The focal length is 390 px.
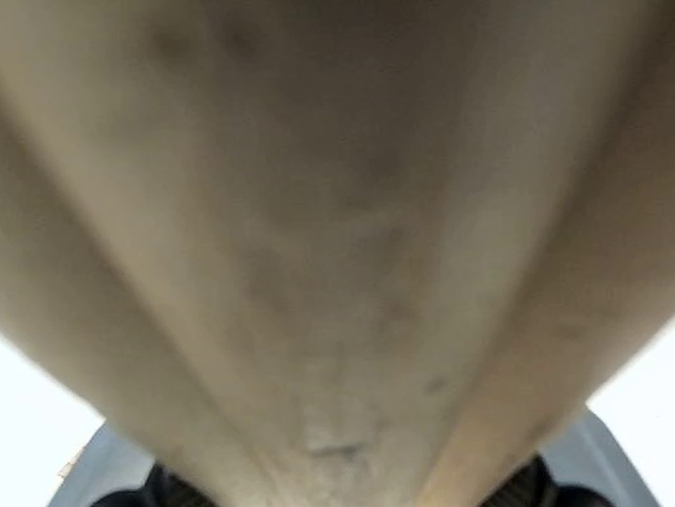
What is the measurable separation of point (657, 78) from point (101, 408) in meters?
0.076

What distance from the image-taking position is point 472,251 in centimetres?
4.5

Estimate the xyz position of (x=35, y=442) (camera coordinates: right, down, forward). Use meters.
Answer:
(-0.195, 0.122, 0.245)

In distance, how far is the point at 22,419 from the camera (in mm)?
266

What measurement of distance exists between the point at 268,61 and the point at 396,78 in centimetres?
1.3

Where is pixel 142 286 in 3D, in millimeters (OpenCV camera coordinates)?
(-24, 4, 48)

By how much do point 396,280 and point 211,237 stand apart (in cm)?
2.2

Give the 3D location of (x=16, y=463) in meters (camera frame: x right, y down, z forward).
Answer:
(-0.199, 0.130, 0.233)

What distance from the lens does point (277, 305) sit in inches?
1.93

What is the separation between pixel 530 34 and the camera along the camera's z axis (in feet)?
0.130

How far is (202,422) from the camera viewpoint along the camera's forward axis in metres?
0.055

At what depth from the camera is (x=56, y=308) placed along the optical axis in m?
0.048

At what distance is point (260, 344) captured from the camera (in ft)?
0.167

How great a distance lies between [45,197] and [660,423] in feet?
0.804

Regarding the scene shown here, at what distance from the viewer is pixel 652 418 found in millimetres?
182

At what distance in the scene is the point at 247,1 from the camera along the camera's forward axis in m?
0.040

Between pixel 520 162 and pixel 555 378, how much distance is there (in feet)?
0.094
